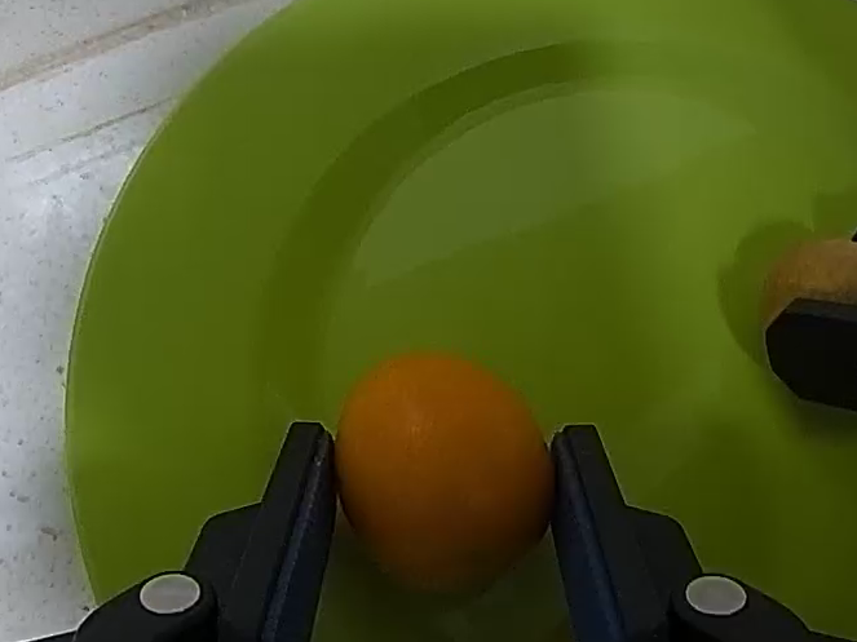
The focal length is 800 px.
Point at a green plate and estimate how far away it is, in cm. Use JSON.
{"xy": [540, 153], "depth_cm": 17.0}
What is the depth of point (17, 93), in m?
0.183
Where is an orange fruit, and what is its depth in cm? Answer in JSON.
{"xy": [440, 450], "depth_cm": 10.6}
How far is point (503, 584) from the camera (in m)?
0.125
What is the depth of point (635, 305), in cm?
15.4
